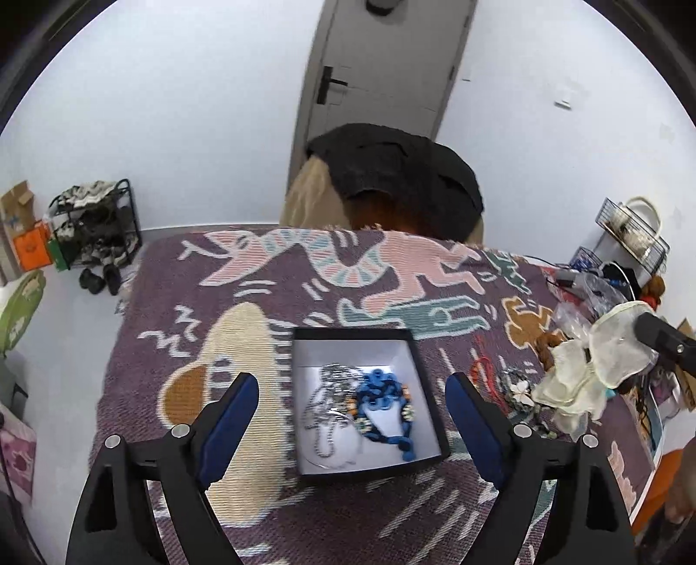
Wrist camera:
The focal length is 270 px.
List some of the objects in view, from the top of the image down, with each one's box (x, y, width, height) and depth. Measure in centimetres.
- black jacket: [307, 124, 176, 117], 60.2 cm
- black jewelry box: [292, 327, 159, 157], 19.3 cm
- silver chain necklace: [303, 363, 59, 96], 22.1 cm
- blue beaded bracelet: [347, 369, 68, 93], 23.0 cm

